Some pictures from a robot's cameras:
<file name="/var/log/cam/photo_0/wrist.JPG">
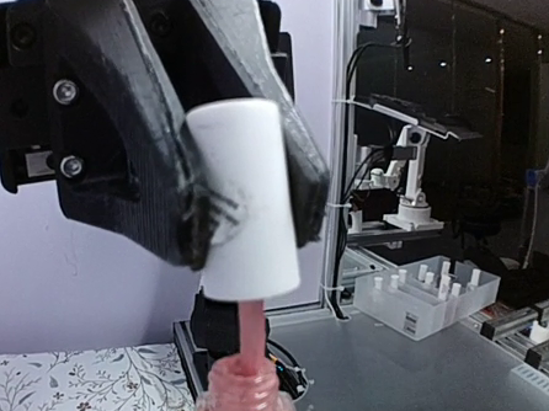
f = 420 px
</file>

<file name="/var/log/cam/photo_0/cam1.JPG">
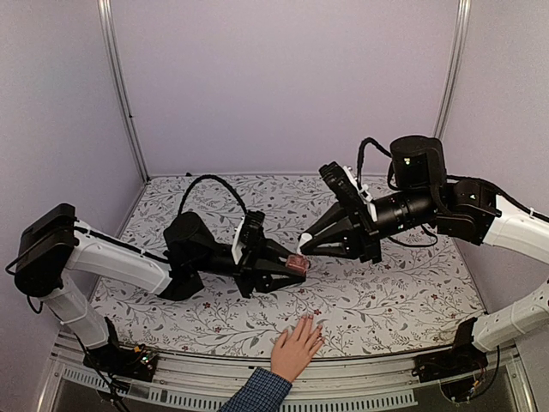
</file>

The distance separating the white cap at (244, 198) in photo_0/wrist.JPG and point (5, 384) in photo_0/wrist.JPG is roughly 60 centimeters.
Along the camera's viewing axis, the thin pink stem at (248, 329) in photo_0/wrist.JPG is 7 centimeters out.
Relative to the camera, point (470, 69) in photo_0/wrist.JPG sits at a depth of 336 centimeters.
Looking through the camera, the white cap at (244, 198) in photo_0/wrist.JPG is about 6 centimeters away.
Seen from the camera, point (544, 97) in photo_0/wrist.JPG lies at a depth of 355 centimeters.
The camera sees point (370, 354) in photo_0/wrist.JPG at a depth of 62 centimeters.
